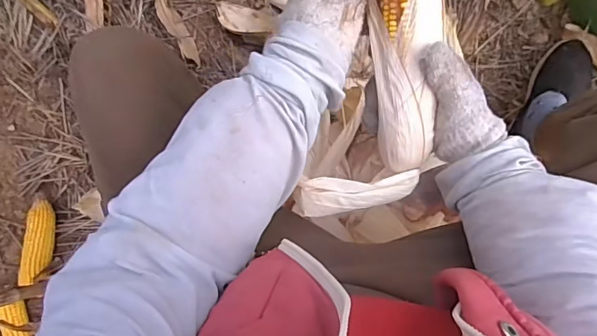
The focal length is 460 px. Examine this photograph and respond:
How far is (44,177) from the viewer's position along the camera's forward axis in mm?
961

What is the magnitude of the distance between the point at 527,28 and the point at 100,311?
904mm

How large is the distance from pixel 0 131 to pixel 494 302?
3.411 ft

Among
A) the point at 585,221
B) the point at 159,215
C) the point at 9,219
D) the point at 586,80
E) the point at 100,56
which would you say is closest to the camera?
the point at 159,215

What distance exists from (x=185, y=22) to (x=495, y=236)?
75.2 centimetres

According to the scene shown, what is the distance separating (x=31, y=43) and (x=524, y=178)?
3.264 ft

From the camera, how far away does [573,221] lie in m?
0.38

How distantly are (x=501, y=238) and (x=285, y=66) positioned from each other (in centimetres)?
23.7

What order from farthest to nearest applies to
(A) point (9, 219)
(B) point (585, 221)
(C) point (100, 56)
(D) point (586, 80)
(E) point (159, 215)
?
(A) point (9, 219), (D) point (586, 80), (C) point (100, 56), (B) point (585, 221), (E) point (159, 215)

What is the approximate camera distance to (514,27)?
2.985 ft

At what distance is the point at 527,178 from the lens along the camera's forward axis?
0.41 metres

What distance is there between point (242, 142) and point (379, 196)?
0.18 metres

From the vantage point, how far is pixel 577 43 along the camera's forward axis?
859mm

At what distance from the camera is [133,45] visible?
0.47m

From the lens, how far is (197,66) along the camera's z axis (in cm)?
91.1

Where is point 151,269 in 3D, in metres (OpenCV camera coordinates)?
(-0.107, 0.074, 0.326)

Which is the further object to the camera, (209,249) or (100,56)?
(100,56)

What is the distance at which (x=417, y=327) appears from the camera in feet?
1.03

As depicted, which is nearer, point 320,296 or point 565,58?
point 320,296

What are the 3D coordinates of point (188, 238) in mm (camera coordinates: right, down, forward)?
(-82, 53, 338)

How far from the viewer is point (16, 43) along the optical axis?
97.8 cm

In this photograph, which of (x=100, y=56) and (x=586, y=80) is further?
(x=586, y=80)

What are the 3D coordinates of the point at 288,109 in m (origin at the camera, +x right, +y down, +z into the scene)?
(-0.009, -0.046, 0.373)
